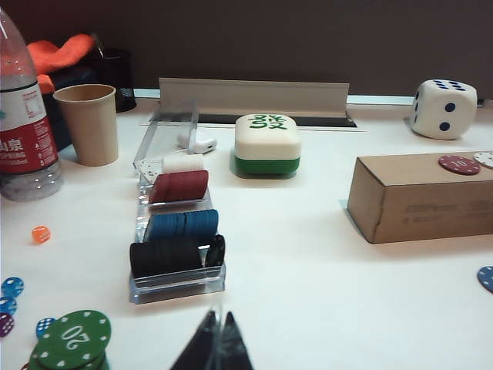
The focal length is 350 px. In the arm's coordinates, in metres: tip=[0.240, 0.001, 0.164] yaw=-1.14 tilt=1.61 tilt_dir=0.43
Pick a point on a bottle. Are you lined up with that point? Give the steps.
Bottle: pixel (29, 165)
Spot straight below the gripper: below the picture
Gap right in the picture ~ -0.236 m
Gap up in the picture ~ 0.282 m
Picture right, in the arm's axes = (cos(yaw), sin(yaw)) = (cos(-1.14), sin(-1.14)) = (0.418, -0.909)
Picture up, in the arm's axes = (-sin(yaw), cos(yaw)) = (0.909, 0.418)
Move = gap right * picture right + gap up * picture up = -0.236 * (0.418, -0.909) + 0.282 * (0.909, 0.418) = (0.158, 0.332) m
New position = tip + move = (0.240, 0.001) + (0.158, 0.332) = (0.398, 0.333) m
Length of the move = sqrt(0.158**2 + 0.332**2) = 0.368 m
Lined up (within 0.02 m)? 0.368 >= 0.02, so no
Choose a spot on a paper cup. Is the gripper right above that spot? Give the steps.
Paper cup: pixel (86, 105)
Spot straight below the gripper: below the picture
Gap right in the picture ~ -0.196 m
Gap up in the picture ~ 0.357 m
Picture right, in the arm's axes = (cos(yaw), sin(yaw)) = (cos(-1.14), sin(-1.14)) = (0.418, -0.909)
Picture up, in the arm's axes = (-sin(yaw), cos(yaw)) = (0.909, 0.418)
Move = gap right * picture right + gap up * picture up = -0.196 * (0.418, -0.909) + 0.357 * (0.909, 0.418) = (0.243, 0.327) m
New position = tip + move = (0.240, 0.001) + (0.243, 0.327) = (0.483, 0.328) m
Length of the move = sqrt(0.243**2 + 0.327**2) = 0.407 m
Lined up (within 0.02 m)? 0.407 >= 0.02, so no
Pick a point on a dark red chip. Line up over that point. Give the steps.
Dark red chip: pixel (459, 165)
Spot straight below the gripper: below the picture
Gap right in the picture ~ 0.215 m
Gap up in the picture ~ 0.260 m
Picture right, in the arm's axes = (cos(yaw), sin(yaw)) = (cos(-1.14), sin(-1.14)) = (0.418, -0.909)
Picture up, in the arm's axes = (-sin(yaw), cos(yaw)) = (0.909, 0.418)
Move = gap right * picture right + gap up * picture up = 0.215 * (0.418, -0.909) + 0.260 * (0.909, 0.418) = (0.326, -0.087) m
New position = tip + move = (0.240, 0.001) + (0.326, -0.087) = (0.566, -0.086) m
Length of the move = sqrt(0.326**2 + (-0.087)**2) = 0.337 m
Lined up already (within 0.02 m)? 0.337 >= 0.02, so no
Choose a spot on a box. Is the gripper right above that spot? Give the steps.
Box: pixel (404, 198)
Spot straight below the gripper: below the picture
Gap right in the picture ~ 0.150 m
Gap up in the picture ~ 0.223 m
Picture right, in the arm's axes = (cos(yaw), sin(yaw)) = (cos(-1.14), sin(-1.14)) = (0.418, -0.909)
Picture up, in the arm's axes = (-sin(yaw), cos(yaw)) = (0.909, 0.418)
Move = gap right * picture right + gap up * picture up = 0.150 * (0.418, -0.909) + 0.223 * (0.909, 0.418) = (0.265, -0.043) m
New position = tip + move = (0.240, 0.001) + (0.265, -0.043) = (0.505, -0.042) m
Length of the move = sqrt(0.265**2 + (-0.043)**2) = 0.268 m
Lined up (within 0.02 m)? 0.268 >= 0.02, so no
